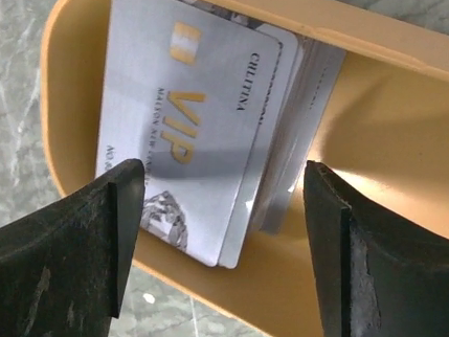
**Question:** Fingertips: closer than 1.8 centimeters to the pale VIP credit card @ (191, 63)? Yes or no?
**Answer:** No.

